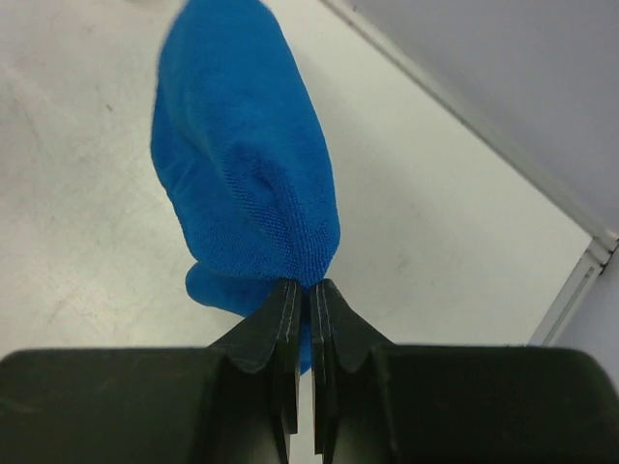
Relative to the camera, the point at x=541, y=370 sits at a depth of 0.032 metres.
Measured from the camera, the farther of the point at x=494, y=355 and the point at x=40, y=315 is the point at x=40, y=315.
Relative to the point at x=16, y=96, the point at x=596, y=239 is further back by 0.121 metres.
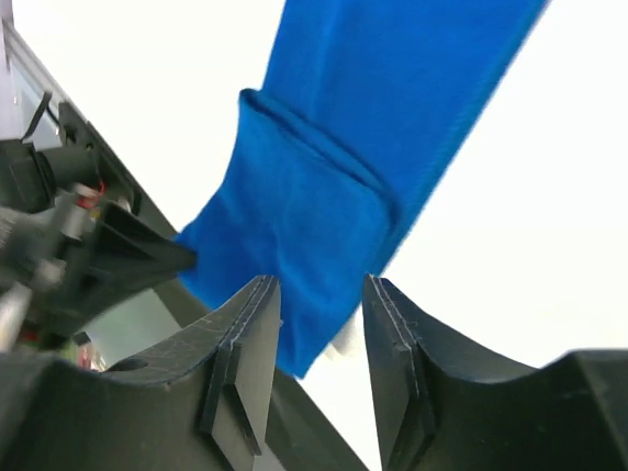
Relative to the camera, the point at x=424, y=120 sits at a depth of 0.241 metres.
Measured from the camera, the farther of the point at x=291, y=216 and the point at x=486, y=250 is the point at x=291, y=216.
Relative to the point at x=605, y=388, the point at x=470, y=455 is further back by 0.022 metres.
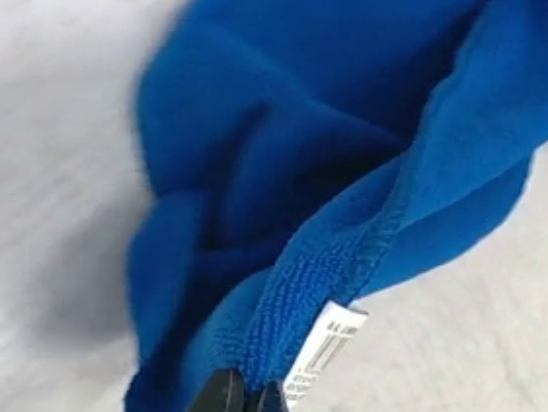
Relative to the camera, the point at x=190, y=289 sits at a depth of 0.246 metres.
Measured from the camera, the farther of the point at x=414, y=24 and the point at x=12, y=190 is the point at x=414, y=24.
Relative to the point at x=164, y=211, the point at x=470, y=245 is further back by 0.080 metres.
